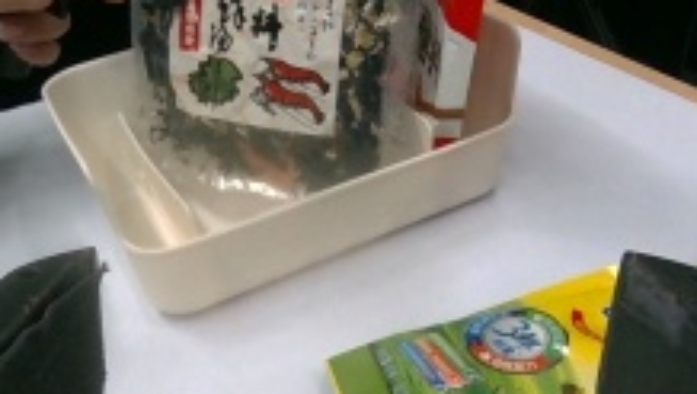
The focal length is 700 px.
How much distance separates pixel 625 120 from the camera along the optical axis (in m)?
0.474

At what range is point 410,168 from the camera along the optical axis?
0.358 meters

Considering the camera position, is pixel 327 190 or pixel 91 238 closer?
pixel 327 190

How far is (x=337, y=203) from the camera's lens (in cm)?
34.6

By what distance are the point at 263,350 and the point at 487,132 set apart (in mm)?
162

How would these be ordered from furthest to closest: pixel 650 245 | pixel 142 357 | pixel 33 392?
pixel 650 245
pixel 142 357
pixel 33 392

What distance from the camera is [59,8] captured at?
385mm

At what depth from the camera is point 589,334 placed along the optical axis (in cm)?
29.5

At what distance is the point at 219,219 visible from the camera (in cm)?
40.5

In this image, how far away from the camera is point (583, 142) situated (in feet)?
1.498

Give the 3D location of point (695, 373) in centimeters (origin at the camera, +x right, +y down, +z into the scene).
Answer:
(4.0, 2.0, 8.2)

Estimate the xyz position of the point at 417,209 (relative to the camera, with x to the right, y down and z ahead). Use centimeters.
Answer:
(3.6, 0.8, 38.2)

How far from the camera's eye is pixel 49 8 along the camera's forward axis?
15.04 inches

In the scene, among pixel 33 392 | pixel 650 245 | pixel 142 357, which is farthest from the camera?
pixel 650 245

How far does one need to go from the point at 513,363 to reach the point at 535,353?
11 millimetres

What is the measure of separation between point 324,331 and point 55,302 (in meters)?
0.265

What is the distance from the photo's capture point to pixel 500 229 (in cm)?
39.0

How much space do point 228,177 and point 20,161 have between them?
0.198 meters

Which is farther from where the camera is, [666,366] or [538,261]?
[538,261]

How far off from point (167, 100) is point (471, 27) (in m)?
0.160

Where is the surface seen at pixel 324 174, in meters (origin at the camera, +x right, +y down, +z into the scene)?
(-0.013, -0.011, 0.369)

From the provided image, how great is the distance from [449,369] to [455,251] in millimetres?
104
